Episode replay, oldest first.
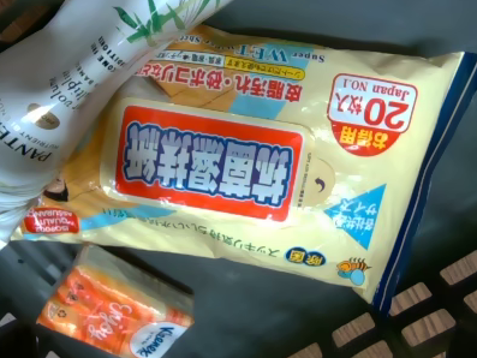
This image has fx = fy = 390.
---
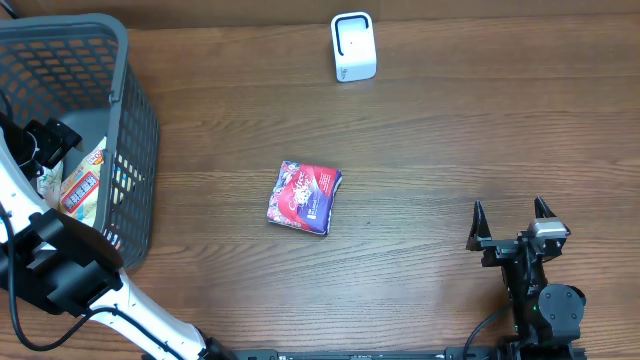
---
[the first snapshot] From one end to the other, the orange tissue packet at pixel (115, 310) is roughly 7.1 centimeters.
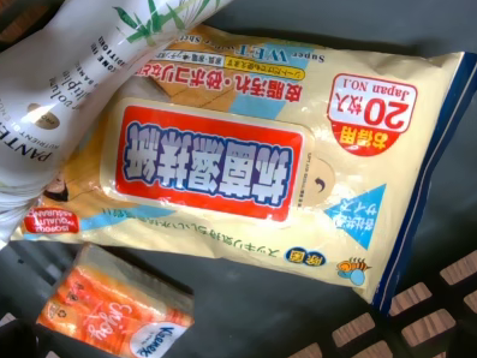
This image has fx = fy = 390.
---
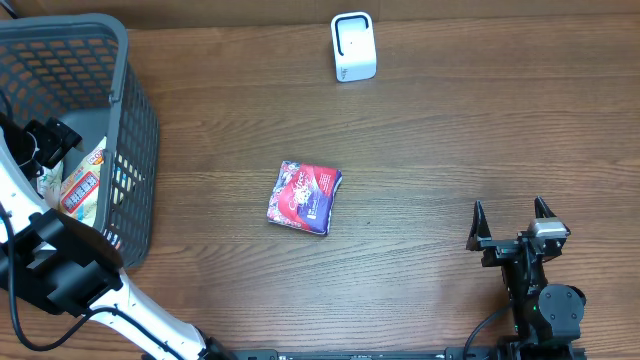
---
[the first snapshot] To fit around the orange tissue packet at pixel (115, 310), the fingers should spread 5.0 centimeters.
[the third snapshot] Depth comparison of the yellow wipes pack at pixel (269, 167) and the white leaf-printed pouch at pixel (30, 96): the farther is the yellow wipes pack.
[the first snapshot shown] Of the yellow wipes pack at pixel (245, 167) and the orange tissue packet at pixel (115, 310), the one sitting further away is the orange tissue packet.
